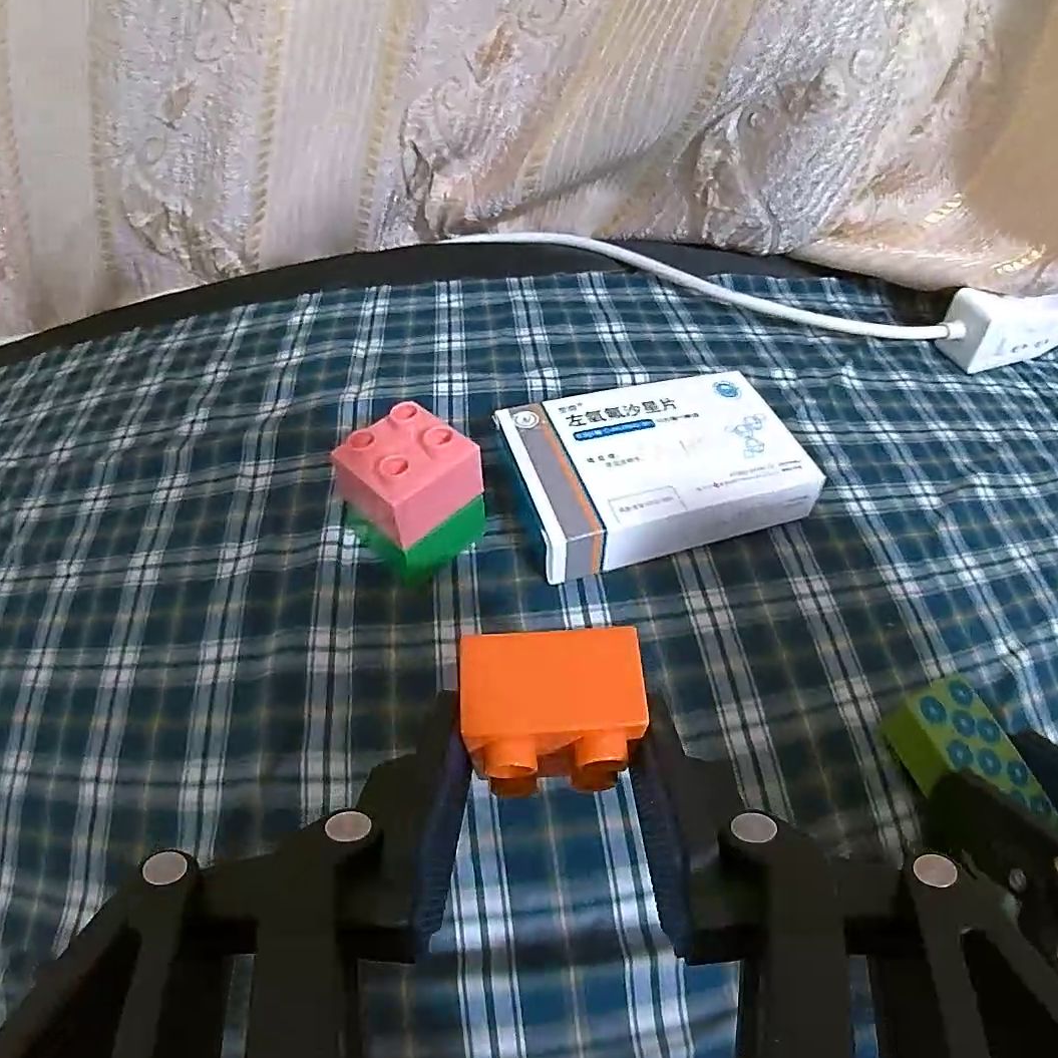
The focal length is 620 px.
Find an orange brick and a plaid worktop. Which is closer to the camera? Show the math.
Orange brick: at (551, 704), depth ≈ 9.9 cm
Plaid worktop: at (44, 672), depth ≈ 15.5 cm
Compare the depths: 9.9 < 15.5
Closer: orange brick
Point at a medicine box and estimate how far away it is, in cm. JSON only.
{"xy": [658, 473], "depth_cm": 19.0}
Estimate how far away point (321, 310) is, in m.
0.284
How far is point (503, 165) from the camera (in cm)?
28.2
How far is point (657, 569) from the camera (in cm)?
19.3
